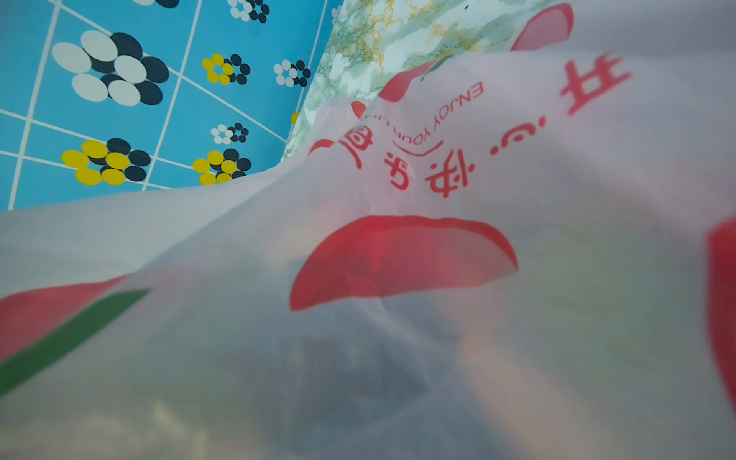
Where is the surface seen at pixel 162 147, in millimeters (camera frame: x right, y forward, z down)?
(-409, 464, -130)

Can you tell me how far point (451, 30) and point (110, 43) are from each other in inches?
19.17

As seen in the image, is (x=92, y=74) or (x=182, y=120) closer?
(x=92, y=74)

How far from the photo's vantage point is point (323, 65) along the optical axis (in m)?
0.460

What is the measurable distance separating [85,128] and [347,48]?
16.77 inches

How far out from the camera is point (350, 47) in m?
0.408

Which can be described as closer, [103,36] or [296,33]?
[103,36]

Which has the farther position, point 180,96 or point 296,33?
point 296,33

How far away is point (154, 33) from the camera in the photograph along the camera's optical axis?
39.4 centimetres

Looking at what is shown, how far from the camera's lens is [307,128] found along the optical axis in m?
0.461

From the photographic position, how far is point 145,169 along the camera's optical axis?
46.5 centimetres

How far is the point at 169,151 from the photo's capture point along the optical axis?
0.471 meters

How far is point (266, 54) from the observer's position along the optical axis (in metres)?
0.487

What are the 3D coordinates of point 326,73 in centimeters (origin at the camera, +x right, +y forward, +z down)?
(-10.8, 44.6, -24.7)

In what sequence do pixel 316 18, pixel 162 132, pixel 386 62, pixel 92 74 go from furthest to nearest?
pixel 316 18, pixel 162 132, pixel 92 74, pixel 386 62

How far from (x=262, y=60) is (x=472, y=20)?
0.409m

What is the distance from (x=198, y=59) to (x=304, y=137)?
210 millimetres

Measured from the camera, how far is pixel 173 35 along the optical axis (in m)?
0.407

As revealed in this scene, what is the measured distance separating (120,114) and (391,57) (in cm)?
44.5

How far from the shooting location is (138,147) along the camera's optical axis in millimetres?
445

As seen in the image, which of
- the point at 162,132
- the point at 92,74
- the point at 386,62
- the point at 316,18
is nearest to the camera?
the point at 386,62

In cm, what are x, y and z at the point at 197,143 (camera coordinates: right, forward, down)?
(-36.6, 49.1, -14.4)

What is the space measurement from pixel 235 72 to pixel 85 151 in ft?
0.863
